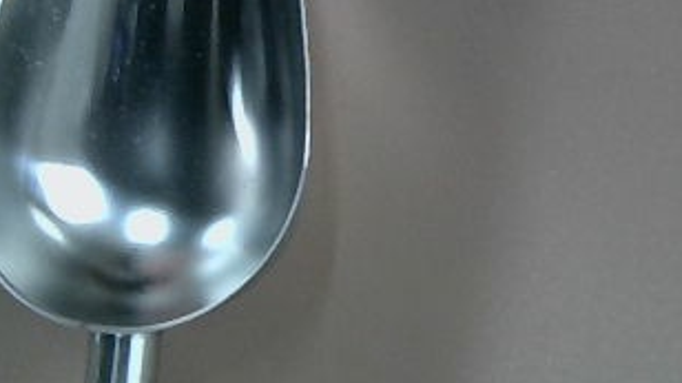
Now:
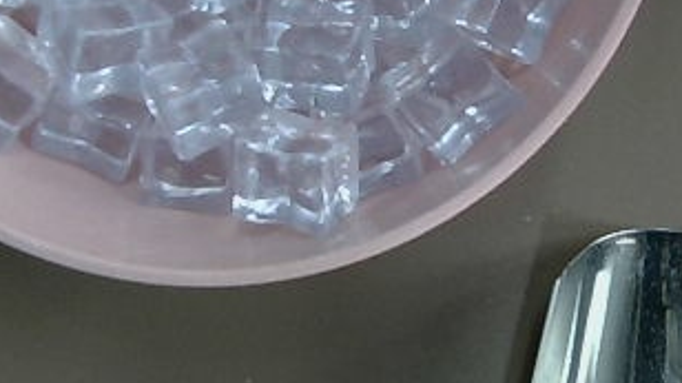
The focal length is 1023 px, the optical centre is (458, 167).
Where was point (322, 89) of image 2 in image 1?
out of view
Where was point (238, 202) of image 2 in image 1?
out of view
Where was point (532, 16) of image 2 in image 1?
out of view
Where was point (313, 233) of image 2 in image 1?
out of view
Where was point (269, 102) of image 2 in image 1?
out of view
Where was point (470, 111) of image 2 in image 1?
out of view
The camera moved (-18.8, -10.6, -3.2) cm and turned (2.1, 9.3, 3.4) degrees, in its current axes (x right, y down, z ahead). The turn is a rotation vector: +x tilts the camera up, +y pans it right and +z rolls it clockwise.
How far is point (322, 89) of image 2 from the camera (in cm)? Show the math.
Match in image 1: out of view, so can't triangulate
Depth by eye ≈ 24.6 cm
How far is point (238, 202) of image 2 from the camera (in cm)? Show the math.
Match in image 1: out of view, so can't triangulate
Depth by eye ≈ 24.0 cm
